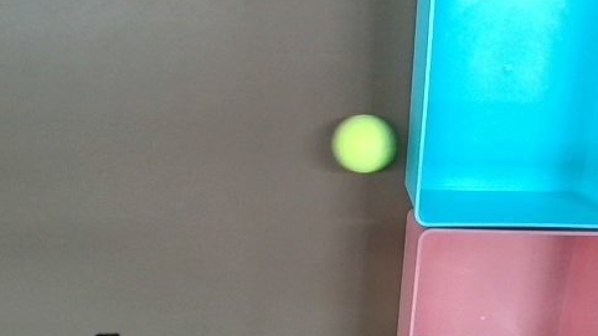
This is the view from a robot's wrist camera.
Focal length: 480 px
true width of the tennis ball located at (362, 143) = 7.4 cm
depth reading for the tennis ball located at (362, 143) = 54.7 cm
